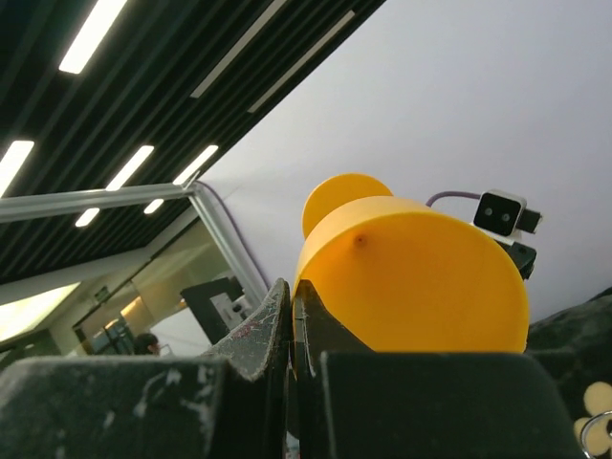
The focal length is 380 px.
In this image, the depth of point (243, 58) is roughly 253.8 cm.
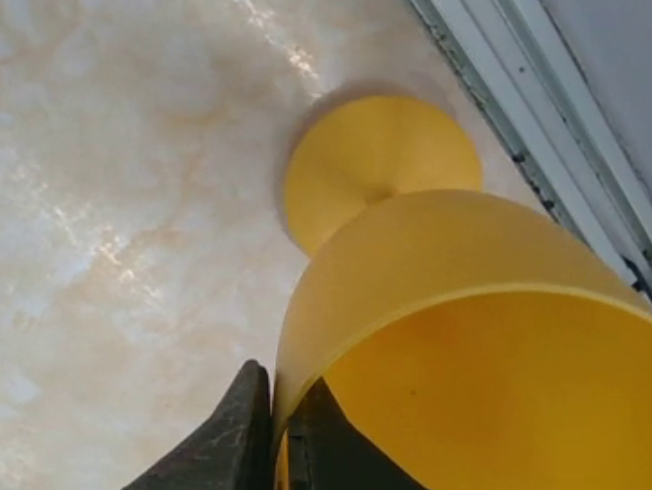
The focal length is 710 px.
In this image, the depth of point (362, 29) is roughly 25.9 cm.
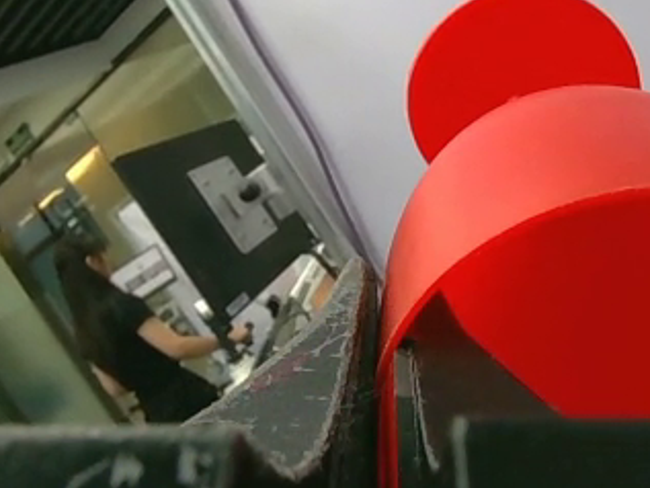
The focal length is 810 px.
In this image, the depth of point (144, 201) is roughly 85.3 cm.
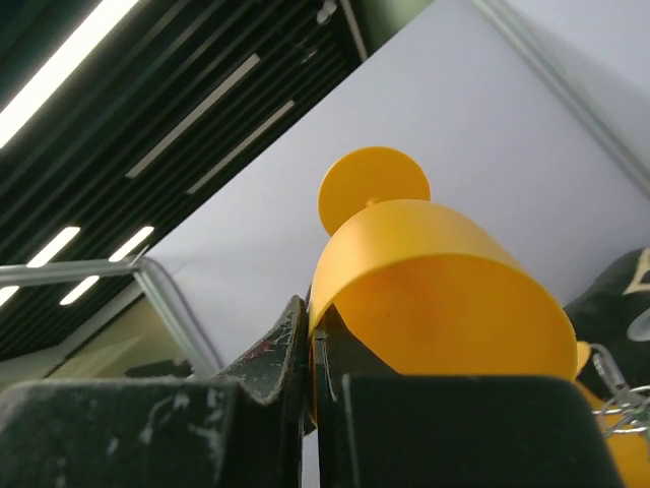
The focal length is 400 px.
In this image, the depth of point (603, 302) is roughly 65.0 cm.
